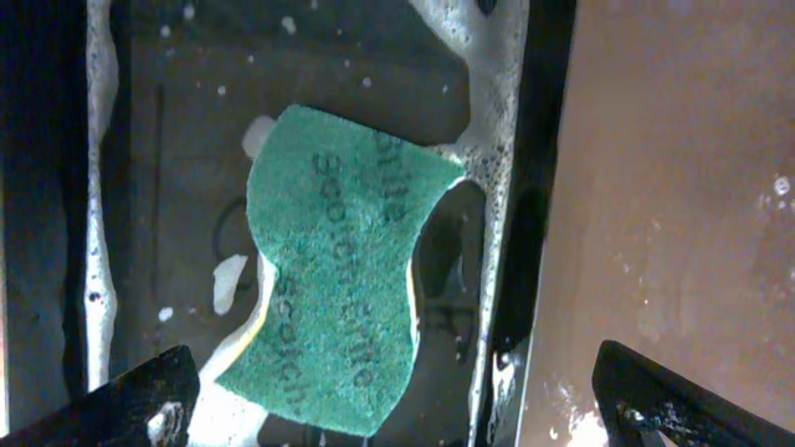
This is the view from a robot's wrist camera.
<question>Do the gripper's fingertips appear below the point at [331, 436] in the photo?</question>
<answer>no</answer>
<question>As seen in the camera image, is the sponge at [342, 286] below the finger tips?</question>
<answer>no</answer>
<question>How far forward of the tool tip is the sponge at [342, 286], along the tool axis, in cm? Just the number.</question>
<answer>5.5</answer>
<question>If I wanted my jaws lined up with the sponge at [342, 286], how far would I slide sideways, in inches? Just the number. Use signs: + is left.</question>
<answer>0.8</answer>
